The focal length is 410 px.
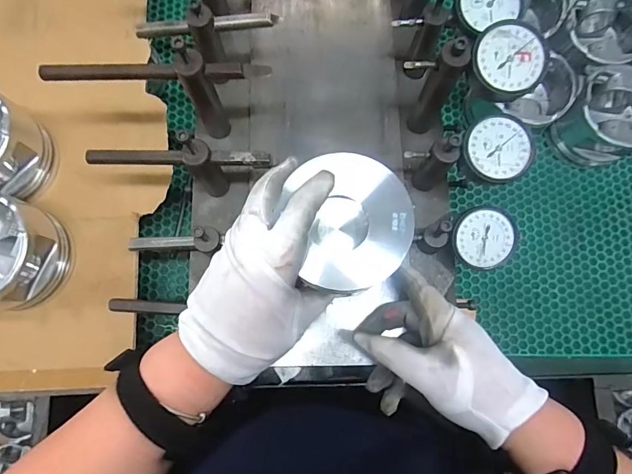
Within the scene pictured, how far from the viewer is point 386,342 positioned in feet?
0.986

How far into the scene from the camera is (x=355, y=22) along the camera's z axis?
16.91 inches

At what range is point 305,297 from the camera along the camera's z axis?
29.2 centimetres

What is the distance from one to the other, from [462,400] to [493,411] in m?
0.019

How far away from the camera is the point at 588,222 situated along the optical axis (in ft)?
1.780

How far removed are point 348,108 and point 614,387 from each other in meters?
0.585

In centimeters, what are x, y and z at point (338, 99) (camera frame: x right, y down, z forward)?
(2.2, -13.9, 41.4)

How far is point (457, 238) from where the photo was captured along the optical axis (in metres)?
0.356

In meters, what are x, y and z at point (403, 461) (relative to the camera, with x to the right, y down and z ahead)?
(0.055, 0.142, 0.259)

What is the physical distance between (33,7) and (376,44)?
38.6 centimetres

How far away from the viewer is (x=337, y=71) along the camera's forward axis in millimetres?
421

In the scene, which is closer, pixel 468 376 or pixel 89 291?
pixel 468 376

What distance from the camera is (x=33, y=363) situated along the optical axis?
38.2 cm

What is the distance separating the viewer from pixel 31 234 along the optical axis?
13.15 inches

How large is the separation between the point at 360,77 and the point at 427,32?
7.6cm

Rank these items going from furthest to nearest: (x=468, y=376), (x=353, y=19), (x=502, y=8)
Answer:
(x=353, y=19), (x=502, y=8), (x=468, y=376)

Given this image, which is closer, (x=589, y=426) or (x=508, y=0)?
(x=589, y=426)

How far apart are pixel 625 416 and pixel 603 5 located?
3.664ft

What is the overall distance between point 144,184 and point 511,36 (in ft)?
1.160

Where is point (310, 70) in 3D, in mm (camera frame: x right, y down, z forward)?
(-6, -171, 420)

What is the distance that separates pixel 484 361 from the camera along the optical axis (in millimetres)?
282

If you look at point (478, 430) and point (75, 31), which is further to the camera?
point (75, 31)

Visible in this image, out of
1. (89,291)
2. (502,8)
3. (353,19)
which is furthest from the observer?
(353,19)
